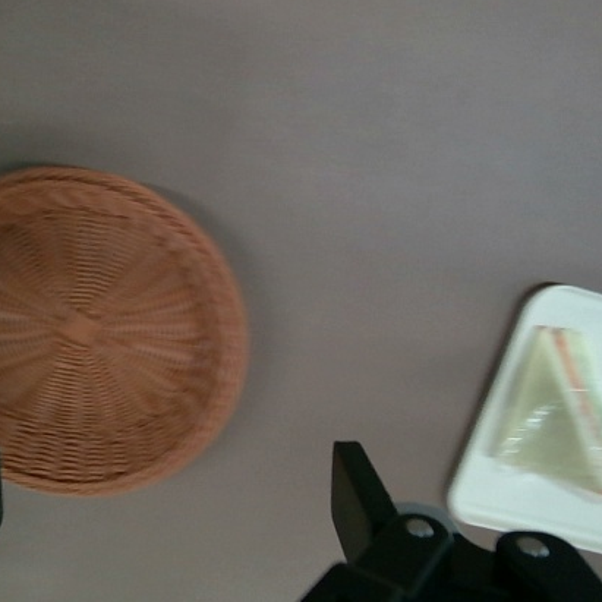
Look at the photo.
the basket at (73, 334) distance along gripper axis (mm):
356
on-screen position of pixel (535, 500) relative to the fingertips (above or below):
below
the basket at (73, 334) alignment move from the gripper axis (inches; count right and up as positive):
-5.7, -3.1
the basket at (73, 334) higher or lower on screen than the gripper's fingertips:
higher
